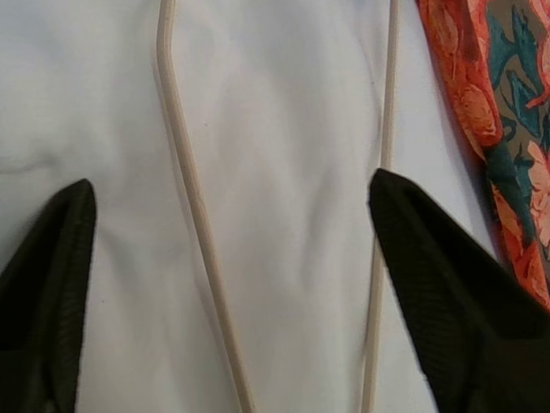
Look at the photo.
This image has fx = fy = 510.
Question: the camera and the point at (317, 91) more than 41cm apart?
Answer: no

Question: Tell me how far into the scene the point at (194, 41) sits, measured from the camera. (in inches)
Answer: 5.5

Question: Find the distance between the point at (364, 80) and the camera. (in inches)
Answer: 8.2

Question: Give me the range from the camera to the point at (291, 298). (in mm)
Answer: 155

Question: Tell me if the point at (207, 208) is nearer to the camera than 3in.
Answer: no

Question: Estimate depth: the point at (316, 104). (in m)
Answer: 0.180

